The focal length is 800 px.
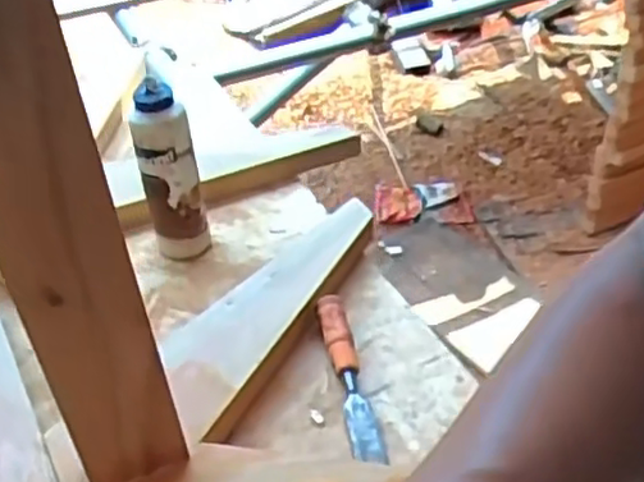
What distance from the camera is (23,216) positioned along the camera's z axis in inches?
17.84

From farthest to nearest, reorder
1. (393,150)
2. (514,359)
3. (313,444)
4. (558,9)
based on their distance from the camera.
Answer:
(558,9) > (393,150) > (313,444) > (514,359)

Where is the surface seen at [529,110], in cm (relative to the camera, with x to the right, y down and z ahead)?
(65.3, -41.4, 255.9)

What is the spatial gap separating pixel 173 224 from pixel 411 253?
1367 millimetres

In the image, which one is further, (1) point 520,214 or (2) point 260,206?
(1) point 520,214

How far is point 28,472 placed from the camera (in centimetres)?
60.8

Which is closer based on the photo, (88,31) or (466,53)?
(88,31)

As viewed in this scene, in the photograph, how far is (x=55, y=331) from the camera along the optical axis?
0.504 meters

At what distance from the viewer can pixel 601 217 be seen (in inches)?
83.16

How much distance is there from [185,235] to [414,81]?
191.7 centimetres

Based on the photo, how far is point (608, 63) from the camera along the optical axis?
2692 millimetres

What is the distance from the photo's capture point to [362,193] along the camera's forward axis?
8.090 ft

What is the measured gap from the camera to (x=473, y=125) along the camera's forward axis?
8.341 ft

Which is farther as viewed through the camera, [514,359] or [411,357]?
[411,357]

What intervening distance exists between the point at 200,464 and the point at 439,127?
2026 millimetres

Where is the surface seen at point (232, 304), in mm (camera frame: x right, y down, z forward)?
(-84, 60, 745)

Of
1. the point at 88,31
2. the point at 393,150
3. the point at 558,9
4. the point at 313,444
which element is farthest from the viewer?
the point at 558,9

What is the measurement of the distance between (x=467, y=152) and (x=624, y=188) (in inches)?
20.16

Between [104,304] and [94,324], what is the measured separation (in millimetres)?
15

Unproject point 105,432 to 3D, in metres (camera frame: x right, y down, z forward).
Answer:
(-0.151, 0.134, 0.553)

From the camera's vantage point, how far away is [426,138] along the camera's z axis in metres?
2.475

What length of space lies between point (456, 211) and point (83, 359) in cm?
178.6

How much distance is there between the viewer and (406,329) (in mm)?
770
